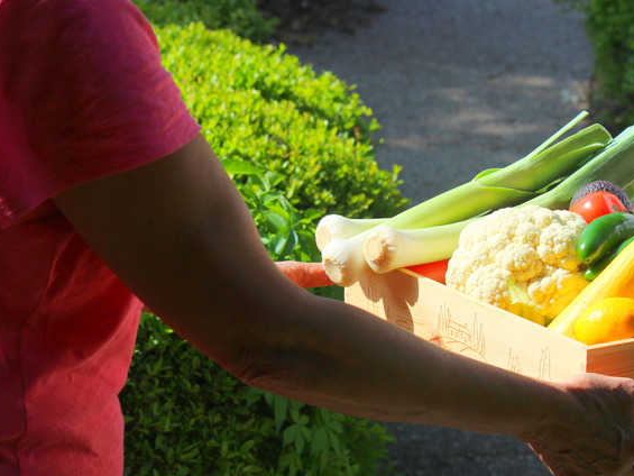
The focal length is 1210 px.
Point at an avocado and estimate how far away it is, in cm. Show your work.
Location: (603, 188)
Edge pixels: (578, 190), (628, 197)
Apparent size = sqrt((628 - 578)^2 + (197 - 190)^2) = 50 px
Physical size ≈ 5.9 cm
Depth = focal length * physical size / apparent size = 1210 * 5.9 / 50 = 142.8 cm
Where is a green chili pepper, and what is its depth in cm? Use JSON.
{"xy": [627, 241], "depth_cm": 129.1}
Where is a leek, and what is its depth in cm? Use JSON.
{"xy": [603, 165], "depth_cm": 145.9}
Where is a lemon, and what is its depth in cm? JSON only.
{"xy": [613, 321], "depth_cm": 117.7}
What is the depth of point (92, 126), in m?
0.95
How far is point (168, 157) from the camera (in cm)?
97.1
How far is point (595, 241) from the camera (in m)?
1.28
